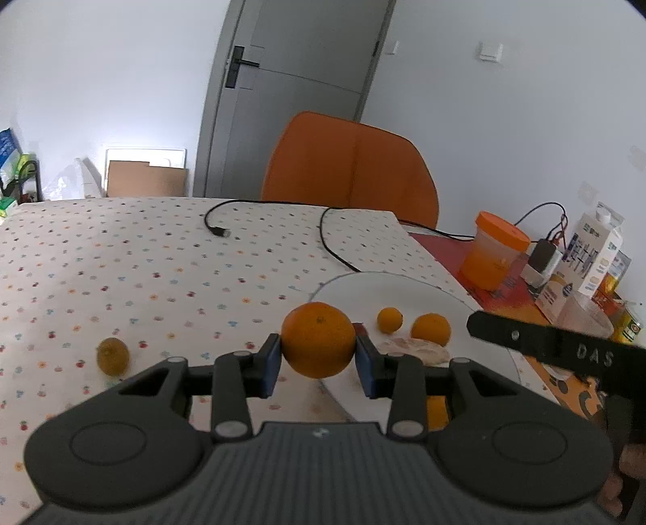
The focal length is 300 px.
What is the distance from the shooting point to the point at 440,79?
104.0cm

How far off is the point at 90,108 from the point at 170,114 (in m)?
0.485

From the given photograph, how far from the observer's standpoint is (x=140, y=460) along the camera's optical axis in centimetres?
4.3

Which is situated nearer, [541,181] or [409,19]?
[541,181]

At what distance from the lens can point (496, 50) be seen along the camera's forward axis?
73.4 cm

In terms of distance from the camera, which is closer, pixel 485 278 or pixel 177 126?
pixel 485 278

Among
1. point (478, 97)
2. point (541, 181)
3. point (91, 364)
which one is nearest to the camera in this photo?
point (91, 364)

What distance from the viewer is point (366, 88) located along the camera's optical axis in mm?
1519

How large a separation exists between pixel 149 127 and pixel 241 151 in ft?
1.753

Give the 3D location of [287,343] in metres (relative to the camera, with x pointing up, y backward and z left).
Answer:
(-0.033, -0.134, 0.016)

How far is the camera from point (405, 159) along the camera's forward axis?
0.755 metres

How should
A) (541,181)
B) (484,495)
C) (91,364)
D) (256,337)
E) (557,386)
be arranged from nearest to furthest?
(484,495)
(91,364)
(256,337)
(557,386)
(541,181)

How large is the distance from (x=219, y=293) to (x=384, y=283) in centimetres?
16.7

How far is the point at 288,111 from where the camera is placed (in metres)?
1.470

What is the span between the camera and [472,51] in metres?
0.852

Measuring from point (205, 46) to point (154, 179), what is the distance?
0.748 meters

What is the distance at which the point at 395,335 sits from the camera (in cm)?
28.6

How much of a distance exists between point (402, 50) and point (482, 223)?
1.359 m

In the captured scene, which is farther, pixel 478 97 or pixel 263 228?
pixel 478 97

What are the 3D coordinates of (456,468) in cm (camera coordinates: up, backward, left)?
(-3.8, -4.4, -2.6)

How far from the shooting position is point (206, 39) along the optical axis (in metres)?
1.102

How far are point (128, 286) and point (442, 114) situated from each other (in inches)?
49.48

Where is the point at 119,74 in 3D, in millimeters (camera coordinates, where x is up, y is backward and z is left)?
(997, -1020, 1031)
